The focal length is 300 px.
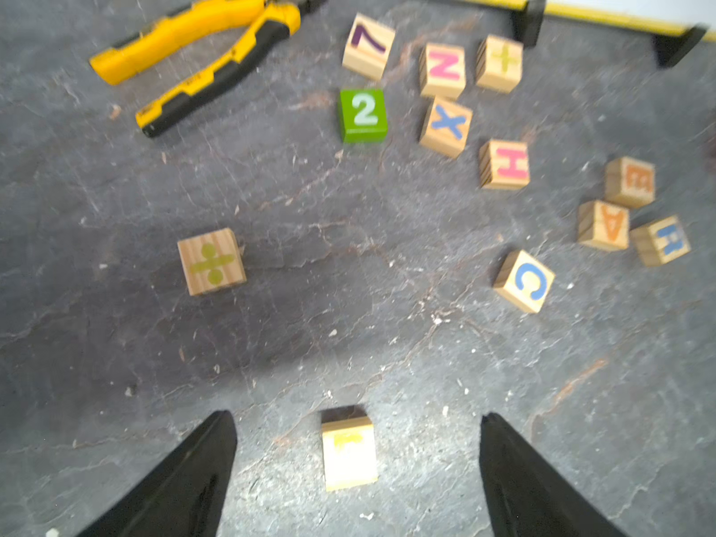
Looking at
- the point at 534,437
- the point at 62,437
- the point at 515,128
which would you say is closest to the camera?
the point at 62,437

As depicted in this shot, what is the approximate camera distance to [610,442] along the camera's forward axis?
0.221 meters

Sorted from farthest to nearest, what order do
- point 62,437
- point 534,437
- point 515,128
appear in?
point 515,128 > point 534,437 > point 62,437

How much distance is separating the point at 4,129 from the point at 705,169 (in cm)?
53.1

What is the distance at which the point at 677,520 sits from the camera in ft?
0.737

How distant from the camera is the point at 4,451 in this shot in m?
0.154

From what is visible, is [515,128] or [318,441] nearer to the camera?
[318,441]

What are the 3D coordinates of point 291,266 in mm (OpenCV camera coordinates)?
(-42, -2, 192)

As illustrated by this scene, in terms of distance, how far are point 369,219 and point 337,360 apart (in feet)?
0.295

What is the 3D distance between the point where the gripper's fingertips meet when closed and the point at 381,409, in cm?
10.3

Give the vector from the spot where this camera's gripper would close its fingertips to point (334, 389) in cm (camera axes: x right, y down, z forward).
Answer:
(-1.3, 2.2, 9.2)

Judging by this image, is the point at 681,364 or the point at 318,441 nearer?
the point at 318,441

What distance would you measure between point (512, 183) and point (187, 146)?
222mm

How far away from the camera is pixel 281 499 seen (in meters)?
0.176

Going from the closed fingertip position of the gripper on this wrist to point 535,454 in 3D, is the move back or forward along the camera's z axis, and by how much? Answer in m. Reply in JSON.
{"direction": "back", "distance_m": 0.019}

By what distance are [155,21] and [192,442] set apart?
0.243m

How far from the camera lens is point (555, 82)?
0.819 ft

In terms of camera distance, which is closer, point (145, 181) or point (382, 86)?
point (145, 181)

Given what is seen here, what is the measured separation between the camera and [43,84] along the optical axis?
176mm

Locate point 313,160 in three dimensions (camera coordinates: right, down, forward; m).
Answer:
(-0.030, -0.069, 0.202)

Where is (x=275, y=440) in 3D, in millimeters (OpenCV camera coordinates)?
(-49, 95, 179)

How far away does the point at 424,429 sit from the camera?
0.196m

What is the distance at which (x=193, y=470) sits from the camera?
8.0 centimetres

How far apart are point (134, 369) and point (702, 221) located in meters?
0.448

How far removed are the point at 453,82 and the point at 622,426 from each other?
10.46 inches

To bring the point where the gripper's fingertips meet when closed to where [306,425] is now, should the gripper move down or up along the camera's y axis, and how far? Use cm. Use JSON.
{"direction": "down", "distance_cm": 4.1}

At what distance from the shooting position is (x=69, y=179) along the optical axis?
0.568 ft
